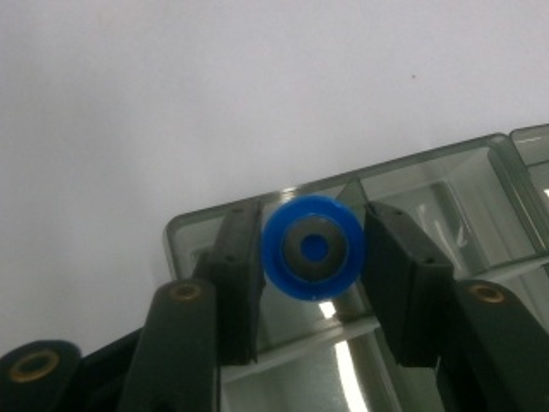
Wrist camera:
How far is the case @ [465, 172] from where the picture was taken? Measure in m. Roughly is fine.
Maybe 0.17 metres.
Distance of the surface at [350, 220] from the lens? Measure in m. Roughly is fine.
0.08 metres, roughly.
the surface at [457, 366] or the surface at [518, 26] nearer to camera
Pretty sure it's the surface at [457, 366].
